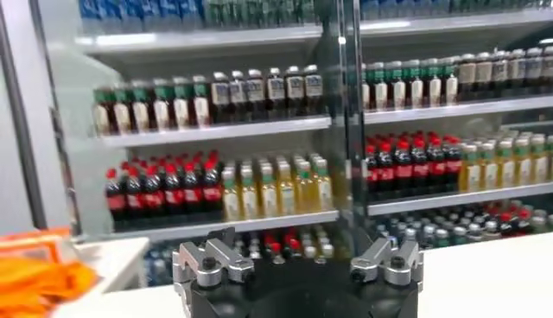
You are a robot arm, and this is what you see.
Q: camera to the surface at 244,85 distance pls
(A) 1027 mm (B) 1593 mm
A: (A) 1027 mm
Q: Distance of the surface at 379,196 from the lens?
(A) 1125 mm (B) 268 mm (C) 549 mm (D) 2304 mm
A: (A) 1125 mm
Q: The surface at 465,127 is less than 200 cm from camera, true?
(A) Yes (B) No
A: (A) Yes
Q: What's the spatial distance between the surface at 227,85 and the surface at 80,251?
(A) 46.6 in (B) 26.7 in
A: (B) 26.7 in
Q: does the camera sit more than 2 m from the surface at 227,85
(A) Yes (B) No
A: (B) No
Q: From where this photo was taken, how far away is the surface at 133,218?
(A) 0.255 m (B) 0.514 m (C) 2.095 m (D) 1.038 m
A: (D) 1.038 m
